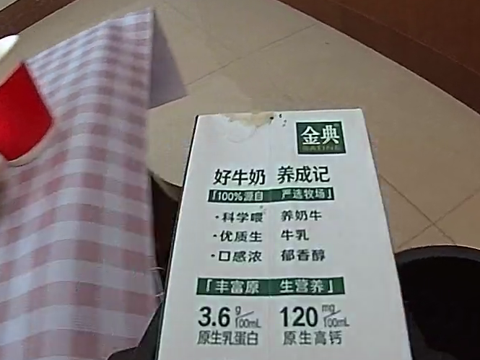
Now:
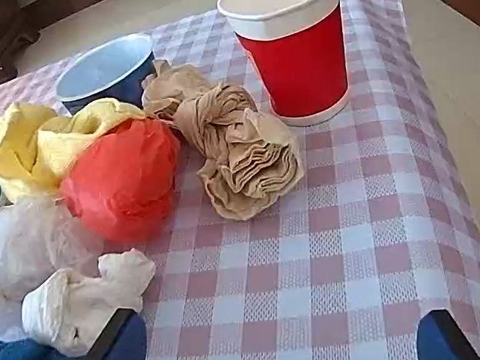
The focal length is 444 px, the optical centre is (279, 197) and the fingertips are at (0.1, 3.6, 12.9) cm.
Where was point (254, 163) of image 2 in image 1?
out of view
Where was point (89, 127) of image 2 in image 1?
out of view
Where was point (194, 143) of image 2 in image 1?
out of view
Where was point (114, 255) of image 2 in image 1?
out of view
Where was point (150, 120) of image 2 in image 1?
out of view
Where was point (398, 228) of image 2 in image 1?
[50, 232]
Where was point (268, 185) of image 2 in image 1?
out of view
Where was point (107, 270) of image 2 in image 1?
out of view
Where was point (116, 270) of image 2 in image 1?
out of view
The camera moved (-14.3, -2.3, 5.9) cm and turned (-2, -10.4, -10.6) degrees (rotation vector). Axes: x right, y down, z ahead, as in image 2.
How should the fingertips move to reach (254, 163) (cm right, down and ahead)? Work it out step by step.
Match in image 1: out of view, so can't triangulate
Depth by eye ≈ 20.8 cm
Right of the camera = (x − centre x) × depth ÷ focal length = (254 − 279) × 20.8 ÷ 444 = -1.2 cm
Down from the camera = (y − centre y) × depth ÷ focal length = (163 − 197) × 20.8 ÷ 444 = -1.6 cm
Offset = (right, down, depth) − fingertips = (-1.2, -1.6, 20.8) − (0.1, 3.6, 12.9) = (-1.3, -5.2, 7.9) cm
Between the fingers? no
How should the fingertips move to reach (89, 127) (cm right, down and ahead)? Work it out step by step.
Match in image 1: out of view, so can't triangulate
Depth by eye ≈ 22.4 cm
Right of the camera ≈ -10.3 cm
Down from the camera ≈ -3.8 cm
Offset = (right, down, depth) − fingertips = (-10.3, -3.8, 22.4) − (0.1, 3.6, 12.9) = (-10.4, -7.4, 9.5) cm
Between the fingers? no
